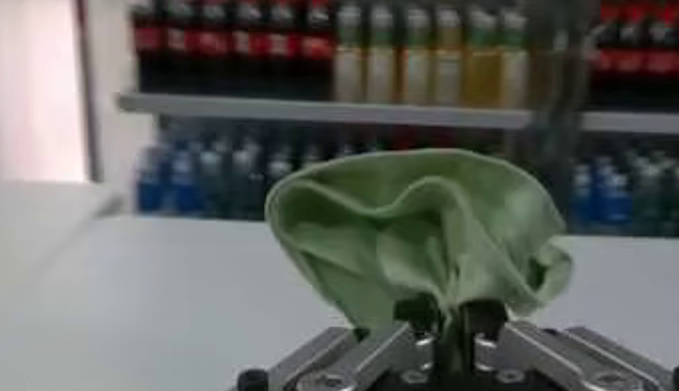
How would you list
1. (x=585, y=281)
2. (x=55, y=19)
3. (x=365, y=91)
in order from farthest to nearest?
(x=55, y=19)
(x=365, y=91)
(x=585, y=281)

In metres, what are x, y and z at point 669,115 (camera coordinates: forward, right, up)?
(1.374, 0.732, 0.175)

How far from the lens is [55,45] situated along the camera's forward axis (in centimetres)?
207.0

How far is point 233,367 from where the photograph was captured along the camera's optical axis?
0.463 metres

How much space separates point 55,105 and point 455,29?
4.468 feet

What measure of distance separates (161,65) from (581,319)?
1124mm

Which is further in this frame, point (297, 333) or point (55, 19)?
point (55, 19)

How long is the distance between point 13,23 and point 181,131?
2.550 feet

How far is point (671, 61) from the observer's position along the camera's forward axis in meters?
1.367

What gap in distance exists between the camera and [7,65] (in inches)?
82.43

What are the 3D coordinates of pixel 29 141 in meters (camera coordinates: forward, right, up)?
(2.186, -0.973, 0.175)

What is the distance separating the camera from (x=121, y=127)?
1.869 m

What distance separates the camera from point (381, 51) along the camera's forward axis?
138.8cm

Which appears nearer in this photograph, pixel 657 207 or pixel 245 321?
pixel 245 321

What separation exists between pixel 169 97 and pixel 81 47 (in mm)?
191

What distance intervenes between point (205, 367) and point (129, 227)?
0.237 metres

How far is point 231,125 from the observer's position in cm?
166.7

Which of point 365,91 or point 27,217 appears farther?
point 365,91

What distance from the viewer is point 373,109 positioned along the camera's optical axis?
140.3cm

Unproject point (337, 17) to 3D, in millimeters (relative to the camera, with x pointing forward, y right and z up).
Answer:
(1388, -3, 379)

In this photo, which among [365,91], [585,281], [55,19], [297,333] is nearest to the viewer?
[297,333]

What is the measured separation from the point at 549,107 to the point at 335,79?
1.518ft

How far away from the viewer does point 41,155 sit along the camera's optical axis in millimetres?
2203
